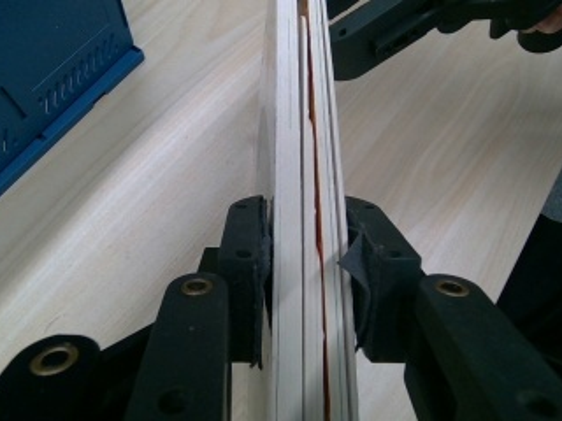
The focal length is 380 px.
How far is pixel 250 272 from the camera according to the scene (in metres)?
0.074

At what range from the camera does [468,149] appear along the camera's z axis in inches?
9.94

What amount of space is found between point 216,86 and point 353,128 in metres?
0.093

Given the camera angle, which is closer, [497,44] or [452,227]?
[452,227]

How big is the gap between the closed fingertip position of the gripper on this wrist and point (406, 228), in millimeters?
132

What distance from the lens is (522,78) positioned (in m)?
0.282

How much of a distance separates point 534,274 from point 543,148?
3.81 inches

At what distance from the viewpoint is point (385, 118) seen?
254 millimetres

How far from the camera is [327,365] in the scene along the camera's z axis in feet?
0.215

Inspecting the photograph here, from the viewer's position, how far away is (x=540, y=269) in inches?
11.60

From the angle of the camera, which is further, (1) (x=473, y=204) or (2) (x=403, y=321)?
(1) (x=473, y=204)

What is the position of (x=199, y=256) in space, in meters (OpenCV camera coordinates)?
(-0.044, 0.025, 0.205)

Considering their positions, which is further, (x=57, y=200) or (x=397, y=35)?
(x=57, y=200)

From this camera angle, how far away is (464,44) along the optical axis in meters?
0.288

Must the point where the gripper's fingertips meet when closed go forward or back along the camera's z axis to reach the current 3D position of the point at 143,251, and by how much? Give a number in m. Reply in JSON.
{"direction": "forward", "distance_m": 0.088}

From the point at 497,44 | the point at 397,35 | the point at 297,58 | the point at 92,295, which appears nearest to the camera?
the point at 297,58

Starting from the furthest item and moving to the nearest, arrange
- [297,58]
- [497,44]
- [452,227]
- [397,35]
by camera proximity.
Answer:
[497,44] → [452,227] → [397,35] → [297,58]

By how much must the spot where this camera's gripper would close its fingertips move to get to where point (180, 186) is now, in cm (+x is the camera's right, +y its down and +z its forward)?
(-6.4, -2.1, 10.4)

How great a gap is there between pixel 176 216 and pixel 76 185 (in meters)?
0.060

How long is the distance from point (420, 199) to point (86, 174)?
0.197 metres

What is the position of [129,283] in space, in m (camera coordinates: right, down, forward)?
(-0.079, 0.038, 0.195)

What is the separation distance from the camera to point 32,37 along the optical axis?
0.177 meters

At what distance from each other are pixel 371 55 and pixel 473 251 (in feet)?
0.466

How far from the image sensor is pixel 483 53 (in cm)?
28.7

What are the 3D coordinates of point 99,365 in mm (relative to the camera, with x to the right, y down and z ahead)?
(-29, 25, 60)

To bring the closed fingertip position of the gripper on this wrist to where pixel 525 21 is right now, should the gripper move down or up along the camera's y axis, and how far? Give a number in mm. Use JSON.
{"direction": "up", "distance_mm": 70}

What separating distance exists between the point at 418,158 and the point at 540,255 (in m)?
0.143
